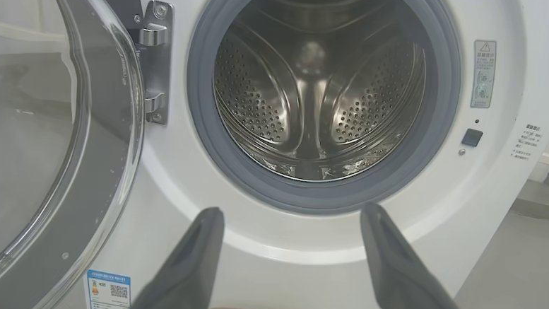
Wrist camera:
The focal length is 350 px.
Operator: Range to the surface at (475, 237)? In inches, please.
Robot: about 18.2 inches
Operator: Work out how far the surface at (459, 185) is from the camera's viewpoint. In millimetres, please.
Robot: about 445 millimetres
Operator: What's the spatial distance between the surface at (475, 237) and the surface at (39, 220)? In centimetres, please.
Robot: about 50.5 centimetres
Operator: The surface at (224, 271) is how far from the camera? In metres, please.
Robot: about 0.504 metres
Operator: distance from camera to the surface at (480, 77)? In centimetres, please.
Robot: about 38.0 centimetres
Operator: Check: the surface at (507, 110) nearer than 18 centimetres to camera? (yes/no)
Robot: no
